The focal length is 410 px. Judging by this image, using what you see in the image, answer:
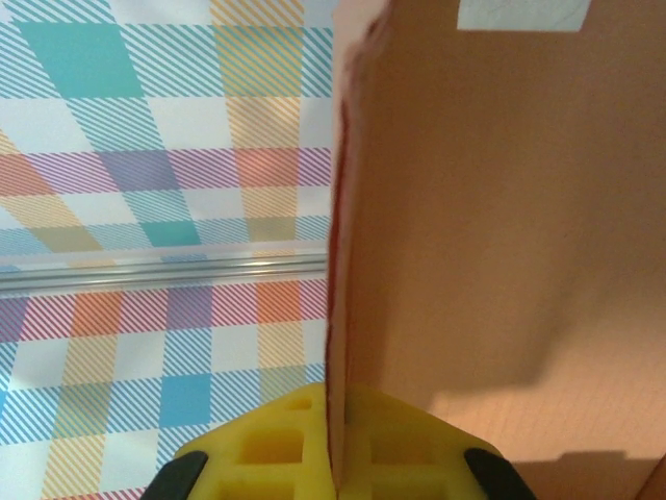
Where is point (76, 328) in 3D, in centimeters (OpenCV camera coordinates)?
(-47.9, 14.7, 77.1)

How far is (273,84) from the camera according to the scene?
1.499ft

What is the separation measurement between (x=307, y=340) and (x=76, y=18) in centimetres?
60.8

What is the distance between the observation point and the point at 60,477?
2.160 feet

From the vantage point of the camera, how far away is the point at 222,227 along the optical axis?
0.721m

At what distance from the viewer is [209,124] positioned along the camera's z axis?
1.647 feet

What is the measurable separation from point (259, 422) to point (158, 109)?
484mm

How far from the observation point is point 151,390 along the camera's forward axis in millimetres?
732

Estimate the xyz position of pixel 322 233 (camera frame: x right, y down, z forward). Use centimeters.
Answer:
(-1.2, -3.3, 77.1)

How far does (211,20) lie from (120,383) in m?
0.633

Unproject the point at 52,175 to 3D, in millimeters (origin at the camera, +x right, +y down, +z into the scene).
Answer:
(-378, -104, 555)

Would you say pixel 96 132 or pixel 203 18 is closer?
pixel 203 18

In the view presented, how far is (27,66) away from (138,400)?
21.68 inches

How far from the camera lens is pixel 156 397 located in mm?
727

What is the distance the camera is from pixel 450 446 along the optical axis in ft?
0.209

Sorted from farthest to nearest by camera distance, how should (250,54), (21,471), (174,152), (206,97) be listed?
(21,471), (174,152), (206,97), (250,54)

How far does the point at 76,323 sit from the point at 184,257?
0.236 meters

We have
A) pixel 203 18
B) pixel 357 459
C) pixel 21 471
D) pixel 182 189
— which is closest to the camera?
pixel 357 459

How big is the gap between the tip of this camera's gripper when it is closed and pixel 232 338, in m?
0.731

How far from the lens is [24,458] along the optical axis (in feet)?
2.188

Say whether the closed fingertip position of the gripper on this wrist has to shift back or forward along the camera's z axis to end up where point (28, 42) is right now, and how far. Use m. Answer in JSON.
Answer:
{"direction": "forward", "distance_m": 0.294}

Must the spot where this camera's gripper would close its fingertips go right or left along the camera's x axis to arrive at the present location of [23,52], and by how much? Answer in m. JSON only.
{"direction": "left", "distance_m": 0.299}

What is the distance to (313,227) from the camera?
74.9 centimetres

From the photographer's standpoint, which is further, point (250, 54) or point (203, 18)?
point (250, 54)

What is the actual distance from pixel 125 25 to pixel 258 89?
0.462ft

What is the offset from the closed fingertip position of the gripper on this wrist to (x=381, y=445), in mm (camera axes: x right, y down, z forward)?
(8, -1, -22)

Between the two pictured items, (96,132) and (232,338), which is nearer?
(96,132)
